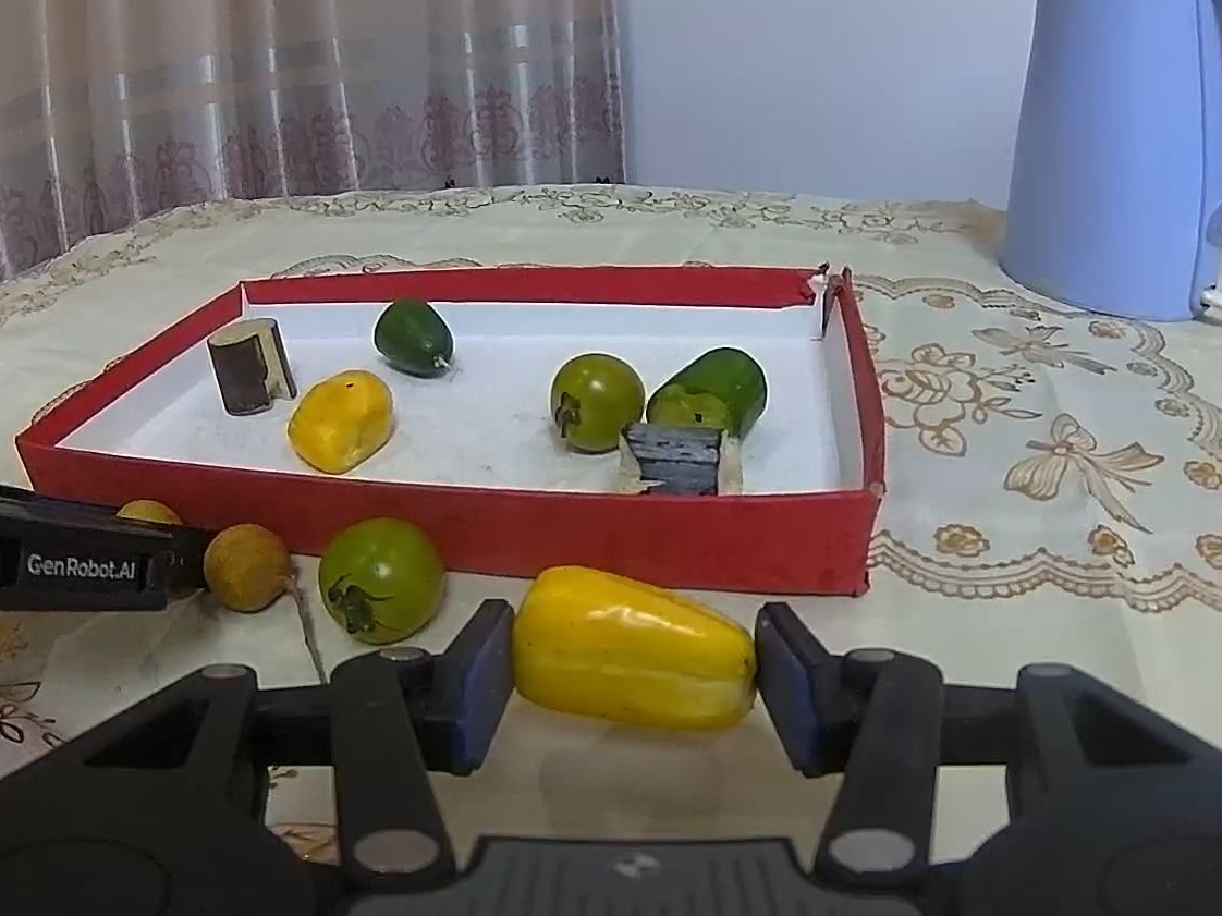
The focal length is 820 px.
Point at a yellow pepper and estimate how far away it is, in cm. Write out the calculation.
Pixel: (631, 663)
Opposite edges: (621, 726), (649, 585)
Span in pixels = sqrt((649 - 621)^2 + (726 - 585)^2) = 144 px
True span: about 2.3 cm
Distance = focal length * true span / span in pixels = 820 * 2.3 / 144 = 13.1 cm
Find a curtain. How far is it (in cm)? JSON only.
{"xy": [200, 3], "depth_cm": 85.7}
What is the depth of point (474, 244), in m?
0.57
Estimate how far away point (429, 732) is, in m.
0.09
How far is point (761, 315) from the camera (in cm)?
37.6
